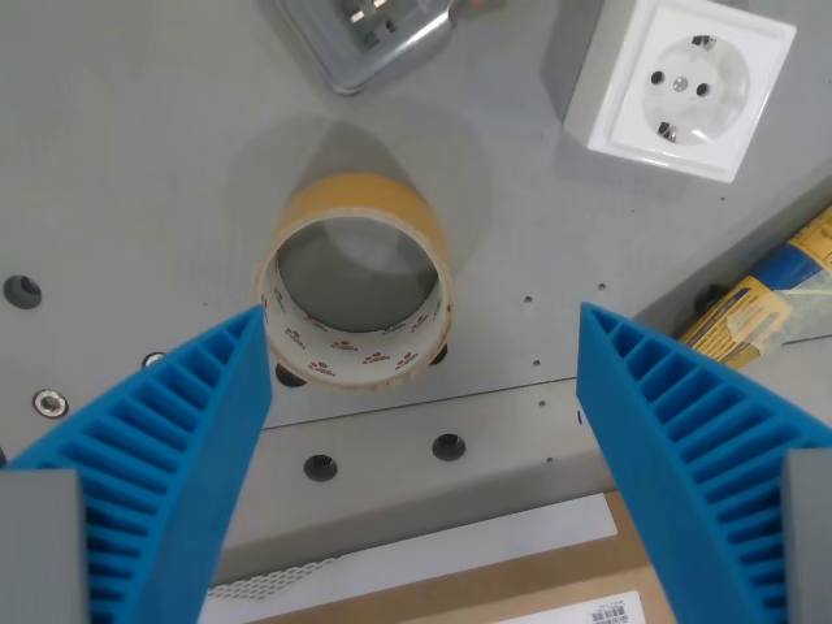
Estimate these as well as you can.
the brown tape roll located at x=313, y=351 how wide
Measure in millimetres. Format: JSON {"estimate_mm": 81}
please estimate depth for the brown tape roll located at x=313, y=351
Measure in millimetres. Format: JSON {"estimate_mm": 360}
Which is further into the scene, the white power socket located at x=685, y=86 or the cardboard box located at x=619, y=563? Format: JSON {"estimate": "cardboard box"}
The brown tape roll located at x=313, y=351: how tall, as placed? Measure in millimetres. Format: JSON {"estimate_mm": 52}
